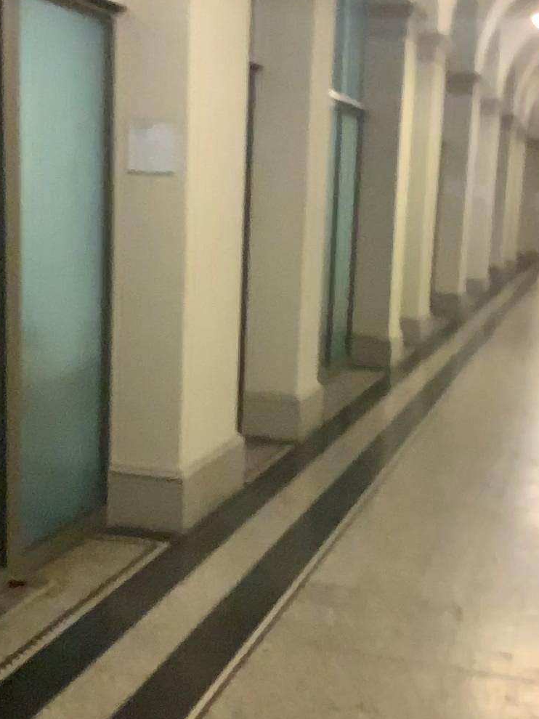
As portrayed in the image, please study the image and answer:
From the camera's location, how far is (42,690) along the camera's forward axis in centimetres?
337

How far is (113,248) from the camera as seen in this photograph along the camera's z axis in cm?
480

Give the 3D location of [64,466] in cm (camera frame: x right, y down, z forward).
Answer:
(-83, 43, 459)

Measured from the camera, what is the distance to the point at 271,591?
4266mm

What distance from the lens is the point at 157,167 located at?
4.81m

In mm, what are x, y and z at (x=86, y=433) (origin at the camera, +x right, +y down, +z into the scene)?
(-762, 310, 4728)

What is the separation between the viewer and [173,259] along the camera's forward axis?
15.9 feet

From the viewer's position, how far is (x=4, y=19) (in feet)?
12.6

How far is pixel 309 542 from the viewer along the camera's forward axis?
484 centimetres

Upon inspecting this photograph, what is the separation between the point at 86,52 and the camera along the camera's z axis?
14.8 ft

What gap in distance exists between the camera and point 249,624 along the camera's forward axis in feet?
12.9
